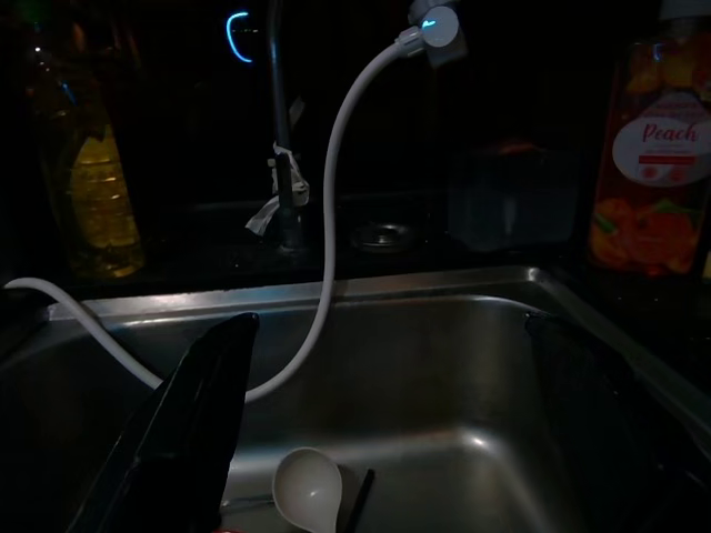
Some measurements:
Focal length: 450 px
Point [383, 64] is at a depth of 355 millimeters.
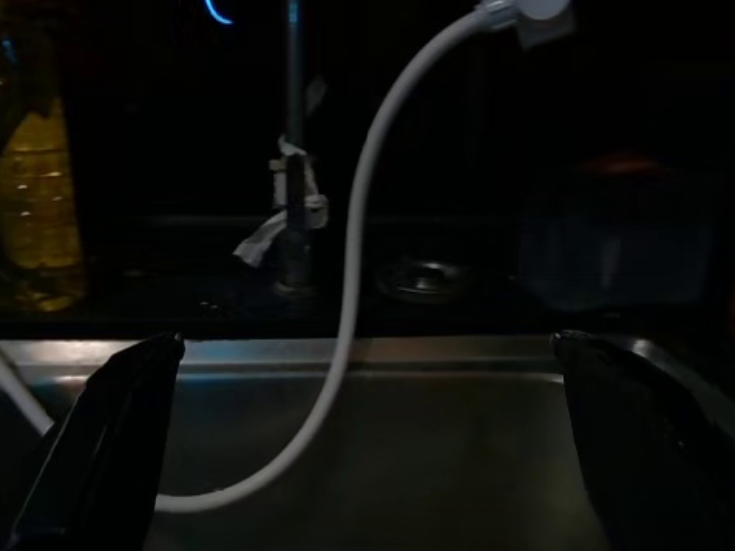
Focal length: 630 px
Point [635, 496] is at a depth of 86 millimeters.
